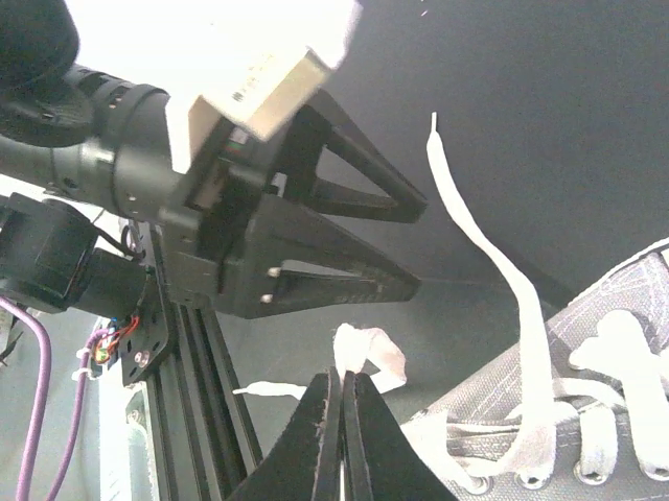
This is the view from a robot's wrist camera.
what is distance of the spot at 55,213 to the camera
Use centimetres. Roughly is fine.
That's 34cm.
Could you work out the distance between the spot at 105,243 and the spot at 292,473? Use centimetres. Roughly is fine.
About 49cm.
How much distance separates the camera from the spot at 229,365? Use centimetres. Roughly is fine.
About 32cm from the camera.
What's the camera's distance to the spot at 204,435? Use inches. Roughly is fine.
Somewhere near 11in.
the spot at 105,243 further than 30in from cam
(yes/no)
No
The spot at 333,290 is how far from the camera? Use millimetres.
It's roughly 180mm from the lens.
